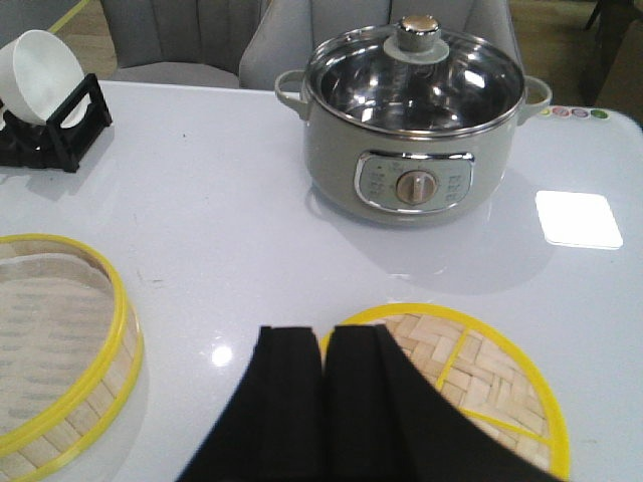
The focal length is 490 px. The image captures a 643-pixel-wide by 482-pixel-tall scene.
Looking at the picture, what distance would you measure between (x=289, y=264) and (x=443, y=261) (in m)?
0.170

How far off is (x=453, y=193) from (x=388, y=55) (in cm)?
16.2

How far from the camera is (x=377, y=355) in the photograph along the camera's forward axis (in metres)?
0.104

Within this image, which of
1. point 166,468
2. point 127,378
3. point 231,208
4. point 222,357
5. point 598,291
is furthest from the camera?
point 231,208

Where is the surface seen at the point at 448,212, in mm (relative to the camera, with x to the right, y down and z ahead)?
(143, -19, 543)

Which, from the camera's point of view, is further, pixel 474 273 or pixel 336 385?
pixel 474 273

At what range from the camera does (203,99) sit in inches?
30.52

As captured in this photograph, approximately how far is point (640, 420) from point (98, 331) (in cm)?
47.7

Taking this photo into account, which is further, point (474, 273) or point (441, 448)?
point (474, 273)

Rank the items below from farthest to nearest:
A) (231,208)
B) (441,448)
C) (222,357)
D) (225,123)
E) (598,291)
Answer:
(225,123) > (231,208) > (598,291) > (222,357) > (441,448)

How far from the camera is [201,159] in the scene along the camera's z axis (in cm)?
67.2

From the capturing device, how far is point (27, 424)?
1.140 feet

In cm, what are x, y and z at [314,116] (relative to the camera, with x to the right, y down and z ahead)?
(-0.3, -12.0, 52.9)

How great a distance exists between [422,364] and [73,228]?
1.373 ft

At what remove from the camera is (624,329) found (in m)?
0.490

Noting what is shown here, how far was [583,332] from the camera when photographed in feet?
1.598

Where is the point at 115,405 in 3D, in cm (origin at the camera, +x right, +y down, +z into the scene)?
(-16.9, 14.6, 41.5)

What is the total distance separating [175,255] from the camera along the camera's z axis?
1.806 feet

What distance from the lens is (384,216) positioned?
0.544 metres

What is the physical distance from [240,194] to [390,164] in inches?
8.48

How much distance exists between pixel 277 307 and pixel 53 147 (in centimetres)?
37.5

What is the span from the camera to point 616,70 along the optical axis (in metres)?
1.483

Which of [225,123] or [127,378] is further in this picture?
[225,123]
